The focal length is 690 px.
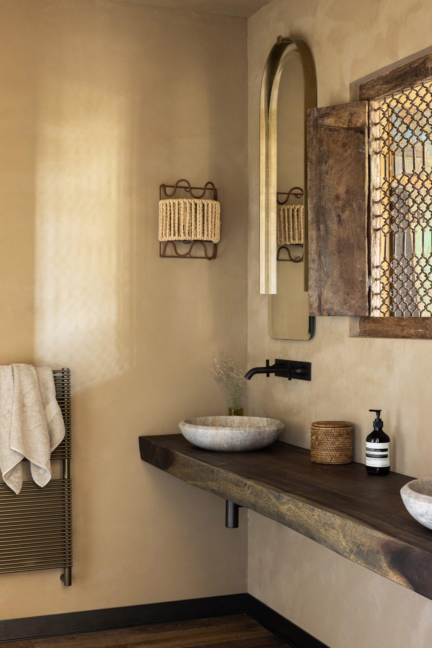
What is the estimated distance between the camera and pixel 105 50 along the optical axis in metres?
3.02

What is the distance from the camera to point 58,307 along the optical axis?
2.95m

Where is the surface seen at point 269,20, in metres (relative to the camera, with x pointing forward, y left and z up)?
(3.09, -0.24, 1.36)

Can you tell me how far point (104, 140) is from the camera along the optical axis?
302cm

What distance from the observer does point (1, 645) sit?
110 inches

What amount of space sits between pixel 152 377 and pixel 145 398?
0.10 meters

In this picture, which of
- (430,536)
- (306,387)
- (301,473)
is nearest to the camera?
(430,536)

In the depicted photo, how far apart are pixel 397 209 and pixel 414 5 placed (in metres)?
0.63

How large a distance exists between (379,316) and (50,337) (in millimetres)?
1393

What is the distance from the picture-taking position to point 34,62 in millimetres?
2908

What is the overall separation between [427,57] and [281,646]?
7.46ft

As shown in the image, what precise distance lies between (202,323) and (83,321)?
558 millimetres

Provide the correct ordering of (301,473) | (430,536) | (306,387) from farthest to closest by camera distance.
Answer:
(306,387) → (301,473) → (430,536)

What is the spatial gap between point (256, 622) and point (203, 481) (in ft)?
3.45

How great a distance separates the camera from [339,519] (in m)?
1.70

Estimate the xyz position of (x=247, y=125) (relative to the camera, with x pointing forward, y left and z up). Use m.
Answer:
(3.30, -0.15, 0.95)

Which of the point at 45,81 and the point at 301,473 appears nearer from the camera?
the point at 301,473

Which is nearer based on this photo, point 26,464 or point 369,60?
point 369,60

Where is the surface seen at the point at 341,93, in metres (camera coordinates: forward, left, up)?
(2.52, -0.46, 0.84)

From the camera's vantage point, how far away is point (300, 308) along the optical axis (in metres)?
2.80

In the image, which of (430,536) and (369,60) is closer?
(430,536)

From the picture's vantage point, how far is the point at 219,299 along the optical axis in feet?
10.7

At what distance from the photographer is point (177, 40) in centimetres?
315
